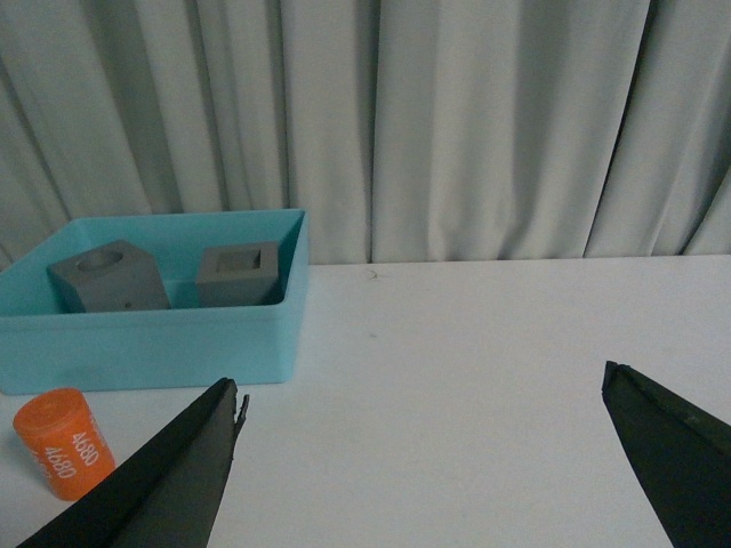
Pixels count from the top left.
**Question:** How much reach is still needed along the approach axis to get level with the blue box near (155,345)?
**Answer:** roughly 267 millimeters

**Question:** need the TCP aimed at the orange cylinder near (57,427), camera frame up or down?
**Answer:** down

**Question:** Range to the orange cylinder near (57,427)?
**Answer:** roughly 329 millimeters

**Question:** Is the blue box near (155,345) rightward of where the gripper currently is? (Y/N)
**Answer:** N

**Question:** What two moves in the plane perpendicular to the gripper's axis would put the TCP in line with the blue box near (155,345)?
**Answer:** left: 210 millimeters and down: 202 millimeters

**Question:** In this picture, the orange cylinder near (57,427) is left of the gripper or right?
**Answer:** left

